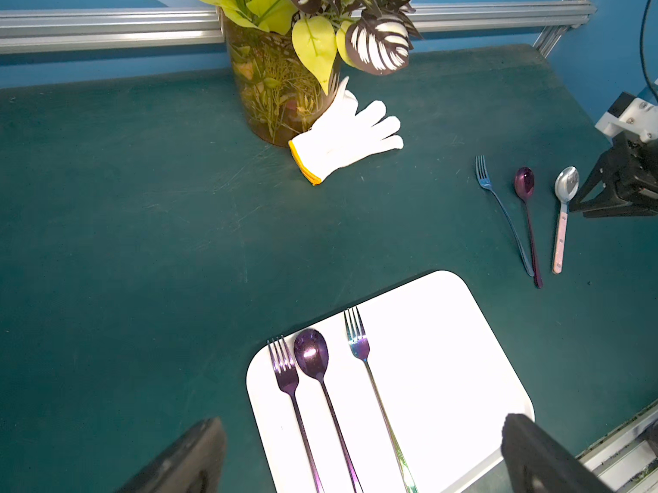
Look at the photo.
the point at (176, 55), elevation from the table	23 mm
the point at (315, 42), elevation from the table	183 mm
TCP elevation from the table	261 mm
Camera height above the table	367 mm
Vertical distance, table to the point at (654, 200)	165 mm
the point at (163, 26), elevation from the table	69 mm
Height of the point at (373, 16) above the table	211 mm
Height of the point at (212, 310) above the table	0 mm
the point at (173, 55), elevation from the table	24 mm
